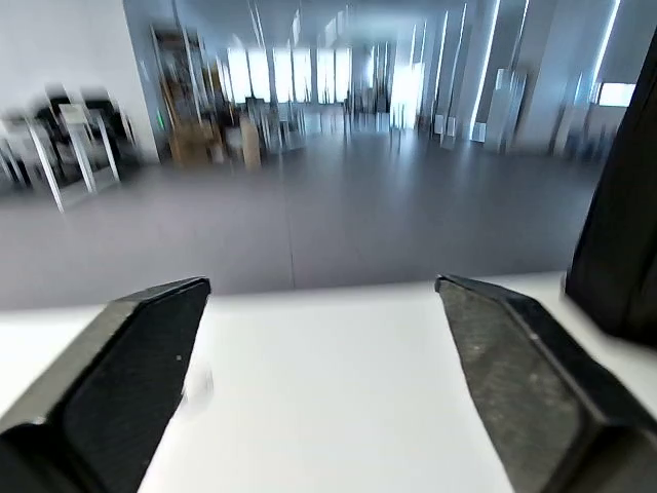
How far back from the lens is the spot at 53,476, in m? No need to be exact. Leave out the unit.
0.05

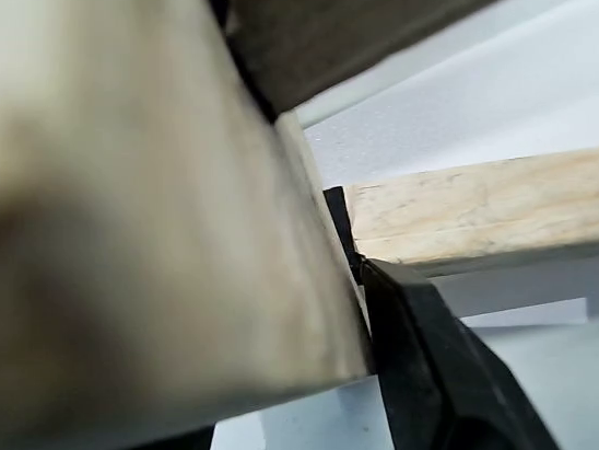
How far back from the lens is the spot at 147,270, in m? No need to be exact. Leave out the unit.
0.04

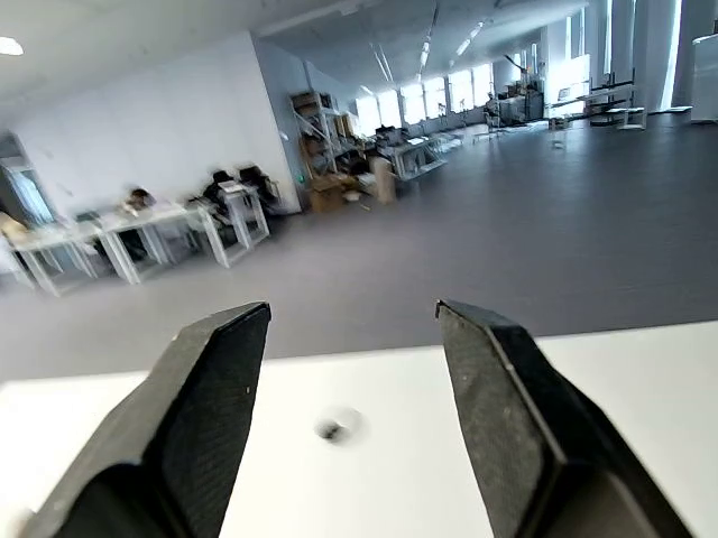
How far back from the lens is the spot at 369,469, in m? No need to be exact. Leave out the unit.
0.35

